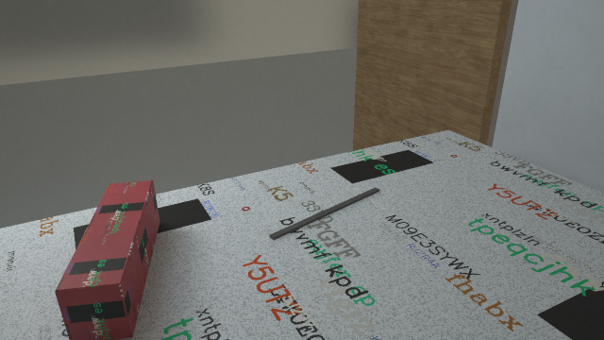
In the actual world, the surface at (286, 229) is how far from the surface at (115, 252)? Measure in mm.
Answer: 201 millimeters
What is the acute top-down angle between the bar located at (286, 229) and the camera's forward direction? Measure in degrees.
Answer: 50 degrees
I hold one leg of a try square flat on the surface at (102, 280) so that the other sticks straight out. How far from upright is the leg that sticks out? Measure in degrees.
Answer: 2 degrees
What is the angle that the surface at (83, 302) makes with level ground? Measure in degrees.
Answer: 90 degrees
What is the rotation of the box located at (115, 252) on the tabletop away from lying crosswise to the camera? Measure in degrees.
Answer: 81 degrees
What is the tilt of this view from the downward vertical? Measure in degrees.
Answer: 65 degrees
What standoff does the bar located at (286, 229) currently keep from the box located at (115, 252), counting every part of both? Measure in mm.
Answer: 133 millimeters
